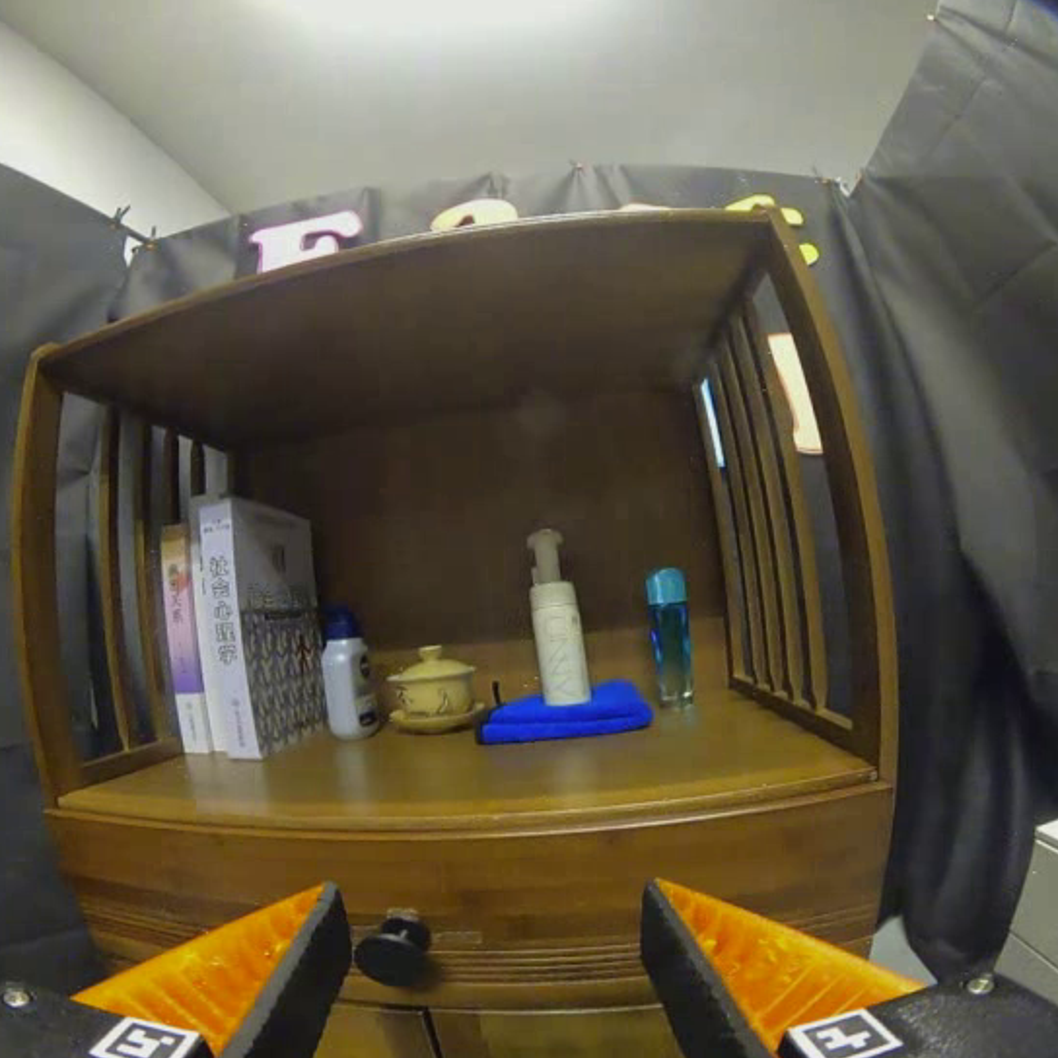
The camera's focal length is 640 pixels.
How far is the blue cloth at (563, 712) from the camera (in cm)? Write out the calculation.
True size ≈ 13.1 cm
Edge pixels: (483, 724), (644, 701)
Apparent size = √((644 − 483)² + (724 − 701)²) = 163 px
Distance = focal length × true size ÷ apparent size = 640 × 13.1 ÷ 163 = 51.4 cm
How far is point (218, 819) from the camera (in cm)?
34.3
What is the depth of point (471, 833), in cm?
31.6
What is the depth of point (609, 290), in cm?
40.1
